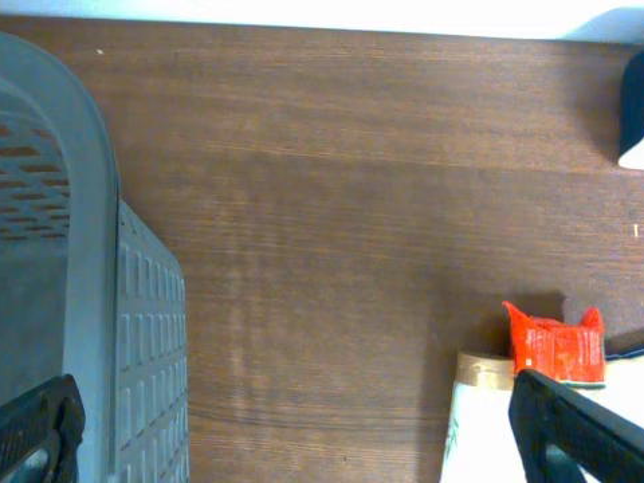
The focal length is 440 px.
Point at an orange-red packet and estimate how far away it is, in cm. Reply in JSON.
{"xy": [556, 348], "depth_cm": 37.2}
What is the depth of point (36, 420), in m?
0.079
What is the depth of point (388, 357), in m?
0.420
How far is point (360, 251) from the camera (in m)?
0.438
